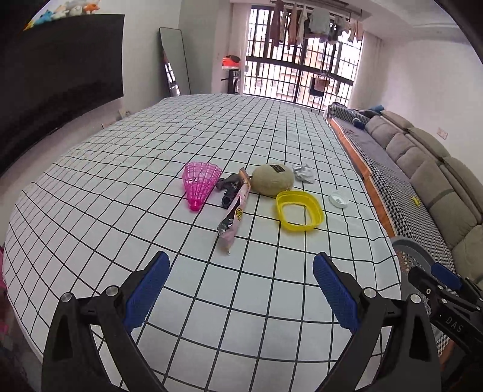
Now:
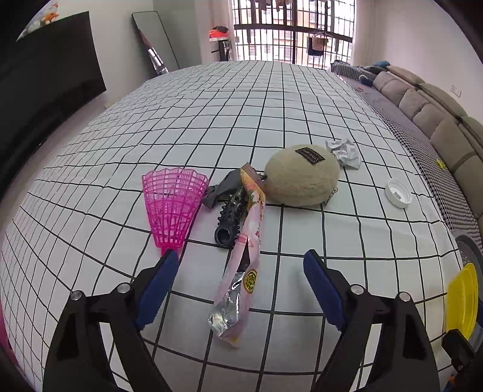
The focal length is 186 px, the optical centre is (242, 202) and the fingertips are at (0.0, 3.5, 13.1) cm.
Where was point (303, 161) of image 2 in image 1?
[272, 170]
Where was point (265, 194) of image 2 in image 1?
[250, 186]
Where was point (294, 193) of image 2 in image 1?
[265, 185]
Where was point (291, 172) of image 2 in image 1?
[264, 174]
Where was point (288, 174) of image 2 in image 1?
[263, 175]
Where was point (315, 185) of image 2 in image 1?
[277, 182]
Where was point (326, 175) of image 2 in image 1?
[283, 178]
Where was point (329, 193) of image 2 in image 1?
[285, 189]
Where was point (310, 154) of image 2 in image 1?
[277, 168]
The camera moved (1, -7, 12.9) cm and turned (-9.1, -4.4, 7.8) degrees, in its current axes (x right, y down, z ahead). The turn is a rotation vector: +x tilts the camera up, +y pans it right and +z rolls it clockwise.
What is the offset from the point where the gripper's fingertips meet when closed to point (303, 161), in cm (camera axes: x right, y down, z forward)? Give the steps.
Match in image 1: (272, 170)
Lens distortion: small
Corrected for the turn = (272, 170) rotated by (9.1, 4.4, -7.8) degrees = (281, 133)
Shift in y = 133 − 161 = -28 px
Pixels from centre = 133 − 202 = -69 px
Depth = (focal length × move down − pixels from centre × move ahead) ÷ shift = (186 × (-7) − (-69) × 12.9) ÷ (-28) = (-1302 − (-890.1)) ÷ (-28) = -411.9 ÷ (-28) = 14.7 cm
Right of the camera ≈ 5.1 cm
Down from the camera ≈ -3.4 cm
From the fingertips = (right, down, depth) − fingertips = (5.1, -3.4, 14.7) − (0.0, 3.5, 13.1) = (5.1, -6.9, 1.6) cm
Would the fingertips close on that exact spot? no
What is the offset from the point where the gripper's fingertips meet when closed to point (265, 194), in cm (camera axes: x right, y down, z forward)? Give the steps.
Match in image 1: (250, 186)
Lens distortion: small
Corrected for the turn = (250, 186) rotated by (9.1, 4.4, -7.8) degrees = (260, 153)
Shift in y = 153 − 194 = -41 px
Pixels from centre = 153 − 202 = -49 px
Depth = (focal length × move down − pixels from centre × move ahead) ÷ shift = (186 × (-7) − (-49) × 12.9) ÷ (-41) = (-1302 − (-632.1)) ÷ (-41) = -669.9 ÷ (-41) = 16.3 cm
Right of the camera = (x − centre x) × depth ÷ focal length = (265 − 242) × 16.3 ÷ 186 = 2.0 cm
Down from the camera = (y − centre y) × depth ÷ focal length = (194 − 202) × 16.3 ÷ 186 = -0.7 cm
From the fingertips = (right, down, depth) − fingertips = (2.0, -0.7, 16.3) − (0.0, 3.5, 13.1) = (2.0, -4.2, 3.2) cm
Would the fingertips close on that exact spot? no
